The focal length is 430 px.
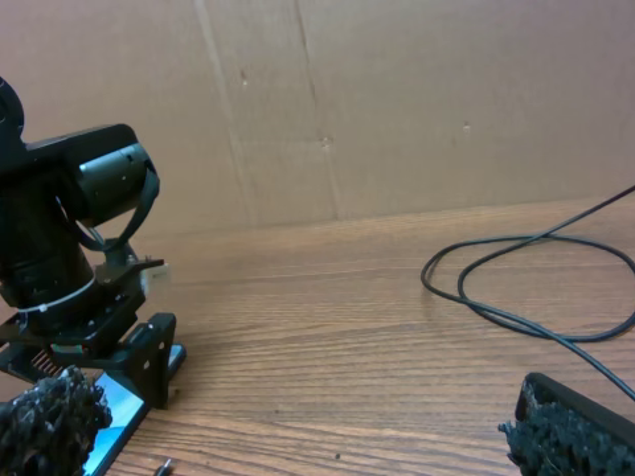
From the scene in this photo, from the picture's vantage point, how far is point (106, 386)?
396 mm

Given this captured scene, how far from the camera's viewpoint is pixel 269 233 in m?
0.659

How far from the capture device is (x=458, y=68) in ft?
1.720

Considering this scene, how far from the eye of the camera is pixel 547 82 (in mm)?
508

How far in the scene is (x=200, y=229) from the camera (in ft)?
2.403

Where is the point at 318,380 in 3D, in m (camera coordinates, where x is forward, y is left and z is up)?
(0.358, 0.000, -0.118)

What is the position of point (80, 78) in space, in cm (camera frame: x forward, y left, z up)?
(66.4, 37.3, 25.1)

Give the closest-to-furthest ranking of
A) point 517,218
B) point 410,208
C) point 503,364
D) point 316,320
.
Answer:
point 503,364
point 316,320
point 517,218
point 410,208

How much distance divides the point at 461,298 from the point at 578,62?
1.038 feet

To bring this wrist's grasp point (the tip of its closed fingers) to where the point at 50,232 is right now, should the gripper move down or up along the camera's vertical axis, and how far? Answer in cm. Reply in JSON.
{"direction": "up", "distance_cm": 3.9}

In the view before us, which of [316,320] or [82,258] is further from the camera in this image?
[316,320]

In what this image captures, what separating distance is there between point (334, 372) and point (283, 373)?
0.045 meters

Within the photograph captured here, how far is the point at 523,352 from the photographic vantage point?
0.338 metres

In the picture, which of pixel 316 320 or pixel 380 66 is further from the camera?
pixel 380 66

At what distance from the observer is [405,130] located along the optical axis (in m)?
0.574

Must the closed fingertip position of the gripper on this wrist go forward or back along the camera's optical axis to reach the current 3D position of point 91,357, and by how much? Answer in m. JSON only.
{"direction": "forward", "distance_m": 0.206}

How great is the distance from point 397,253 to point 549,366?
9.06 inches

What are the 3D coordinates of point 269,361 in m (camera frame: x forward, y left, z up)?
(0.392, 0.044, -0.113)

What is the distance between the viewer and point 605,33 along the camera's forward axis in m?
0.472

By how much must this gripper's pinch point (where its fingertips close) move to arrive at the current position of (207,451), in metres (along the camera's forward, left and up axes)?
(0.221, 0.080, -0.124)

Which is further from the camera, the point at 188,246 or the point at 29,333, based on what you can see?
the point at 188,246

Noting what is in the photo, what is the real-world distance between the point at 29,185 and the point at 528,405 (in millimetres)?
311

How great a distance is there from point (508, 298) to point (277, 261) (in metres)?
0.287

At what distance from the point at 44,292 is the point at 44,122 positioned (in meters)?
0.557

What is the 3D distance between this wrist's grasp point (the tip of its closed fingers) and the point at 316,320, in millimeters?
342

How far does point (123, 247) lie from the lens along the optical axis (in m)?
0.375

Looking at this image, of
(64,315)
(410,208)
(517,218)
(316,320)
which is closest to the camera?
(64,315)
